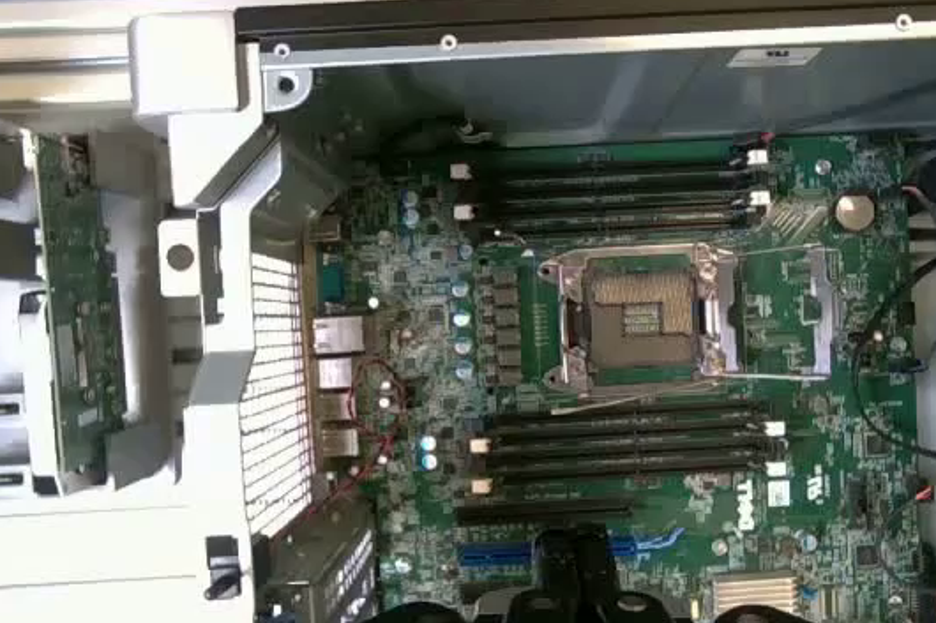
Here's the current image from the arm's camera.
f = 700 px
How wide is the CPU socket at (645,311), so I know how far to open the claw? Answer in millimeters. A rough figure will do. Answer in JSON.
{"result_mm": 85}
